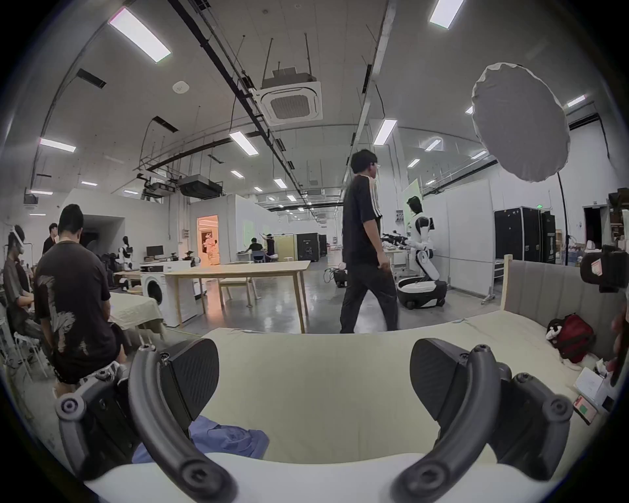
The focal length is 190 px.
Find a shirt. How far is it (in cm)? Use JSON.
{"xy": [361, 208], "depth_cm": 128.3}
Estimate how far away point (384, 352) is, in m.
0.740
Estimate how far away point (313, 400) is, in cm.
49.1
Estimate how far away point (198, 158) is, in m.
6.225
